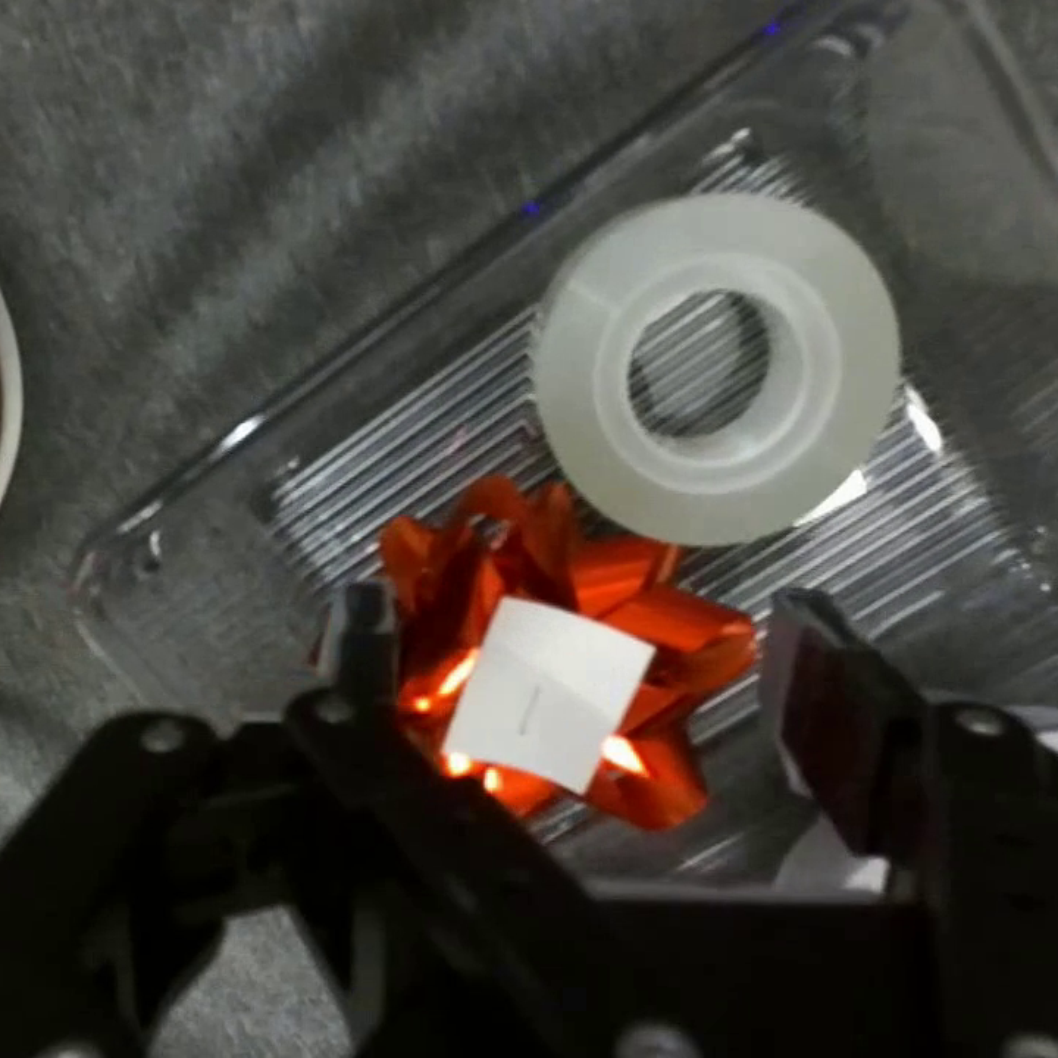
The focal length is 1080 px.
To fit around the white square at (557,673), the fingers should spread 24 millimeters.
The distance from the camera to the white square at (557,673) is 165 millimeters.
